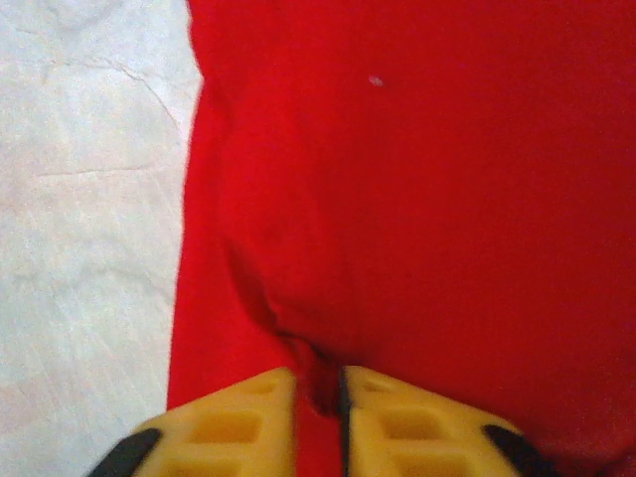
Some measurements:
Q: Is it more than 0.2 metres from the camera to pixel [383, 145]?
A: no
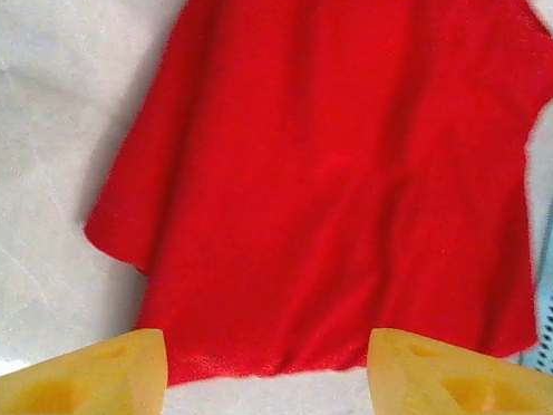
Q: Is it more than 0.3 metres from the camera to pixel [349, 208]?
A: no
